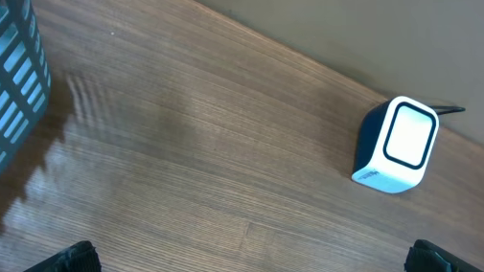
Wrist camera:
**Hey, quick question: would the white barcode scanner be narrow enough for the gripper if the fingers open to 200 millimeters? Yes or no?**
yes

**Which side of the image should the white barcode scanner move toward to become horizontally centred?**
left

